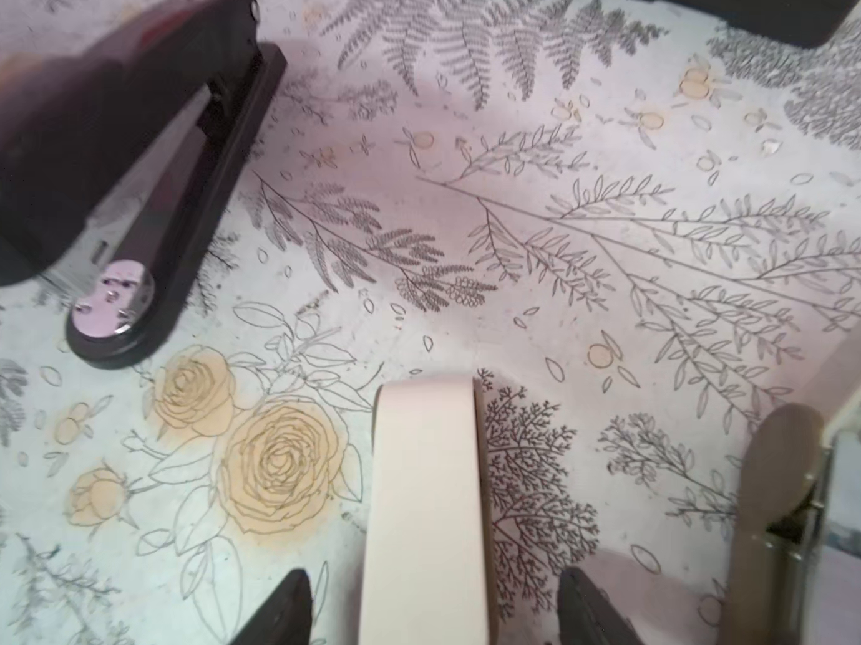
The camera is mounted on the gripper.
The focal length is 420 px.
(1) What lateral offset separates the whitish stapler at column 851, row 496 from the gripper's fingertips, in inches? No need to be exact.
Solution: right by 3in
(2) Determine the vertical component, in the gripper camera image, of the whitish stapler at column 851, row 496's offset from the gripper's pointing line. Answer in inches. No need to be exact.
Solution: up by 1in
